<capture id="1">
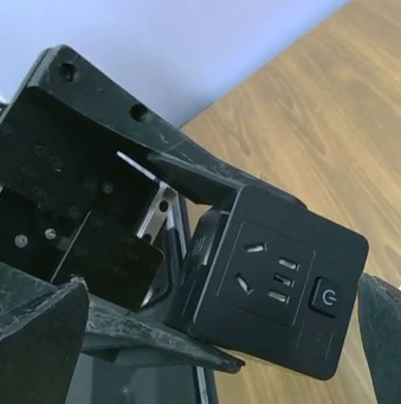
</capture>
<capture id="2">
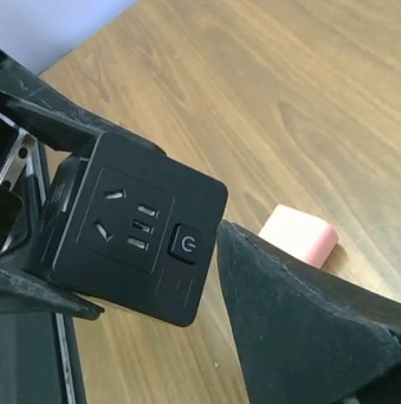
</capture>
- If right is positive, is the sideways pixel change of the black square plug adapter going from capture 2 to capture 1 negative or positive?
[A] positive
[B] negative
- A
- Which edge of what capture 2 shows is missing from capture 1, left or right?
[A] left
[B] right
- B
